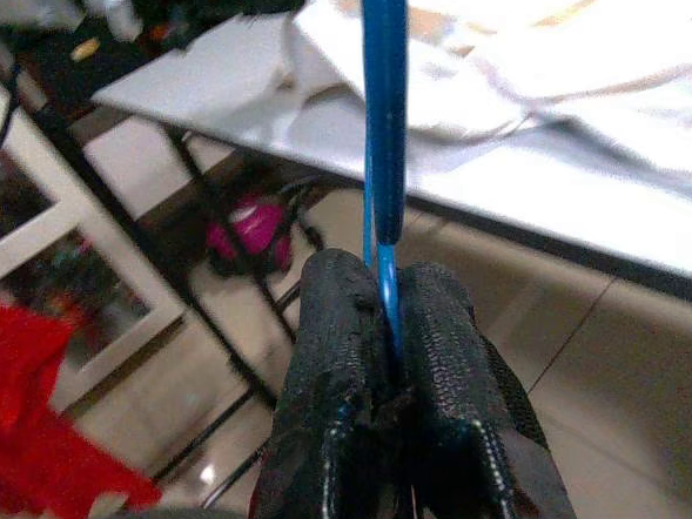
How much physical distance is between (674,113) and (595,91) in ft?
0.123

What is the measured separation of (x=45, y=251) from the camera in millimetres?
1055

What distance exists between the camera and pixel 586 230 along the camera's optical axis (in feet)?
0.666

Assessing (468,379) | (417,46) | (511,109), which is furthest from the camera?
(417,46)

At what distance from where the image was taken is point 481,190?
0.800ft

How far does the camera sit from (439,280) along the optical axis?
0.080m

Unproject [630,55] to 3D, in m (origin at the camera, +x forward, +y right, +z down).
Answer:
(0.227, 0.141, -0.101)

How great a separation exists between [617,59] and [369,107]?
0.737 ft

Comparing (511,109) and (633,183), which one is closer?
(633,183)

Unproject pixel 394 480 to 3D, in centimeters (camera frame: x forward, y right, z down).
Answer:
(6.0, 0.6, 2.8)

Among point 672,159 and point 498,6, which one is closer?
point 672,159

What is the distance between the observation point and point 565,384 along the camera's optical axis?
33.21 inches

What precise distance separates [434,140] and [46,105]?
0.584 metres

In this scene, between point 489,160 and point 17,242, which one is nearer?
point 489,160

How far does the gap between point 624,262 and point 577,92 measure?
10.0 cm

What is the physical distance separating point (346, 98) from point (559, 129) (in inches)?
7.37

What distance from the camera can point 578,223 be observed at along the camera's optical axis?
207 millimetres

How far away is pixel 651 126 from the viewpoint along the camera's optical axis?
8.46 inches

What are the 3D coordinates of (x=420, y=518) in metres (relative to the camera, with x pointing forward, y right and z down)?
(0.061, 0.010, 0.034)

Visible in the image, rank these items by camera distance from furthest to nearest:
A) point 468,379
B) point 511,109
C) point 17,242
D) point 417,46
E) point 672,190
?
point 17,242 > point 417,46 > point 511,109 > point 672,190 > point 468,379

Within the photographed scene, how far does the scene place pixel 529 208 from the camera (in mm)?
224

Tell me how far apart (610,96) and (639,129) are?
2.3 cm

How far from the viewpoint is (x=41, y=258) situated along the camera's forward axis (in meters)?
1.053
